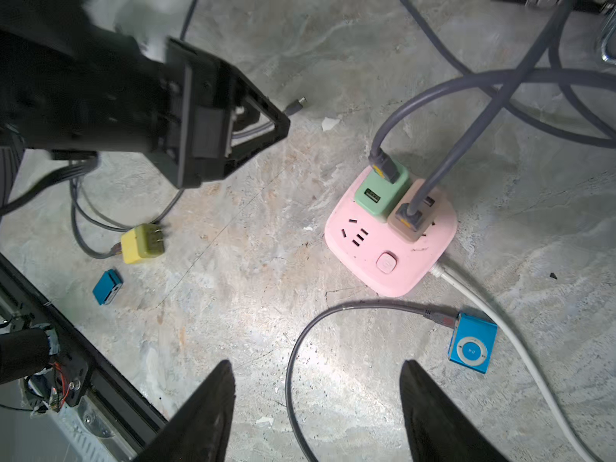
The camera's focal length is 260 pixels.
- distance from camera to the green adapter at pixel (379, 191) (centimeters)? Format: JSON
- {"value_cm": 18.9}
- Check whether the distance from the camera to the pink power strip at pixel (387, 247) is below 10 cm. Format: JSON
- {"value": false}
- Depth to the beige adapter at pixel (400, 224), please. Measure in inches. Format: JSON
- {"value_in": 7.1}
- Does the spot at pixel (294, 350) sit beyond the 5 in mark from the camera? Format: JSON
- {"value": true}
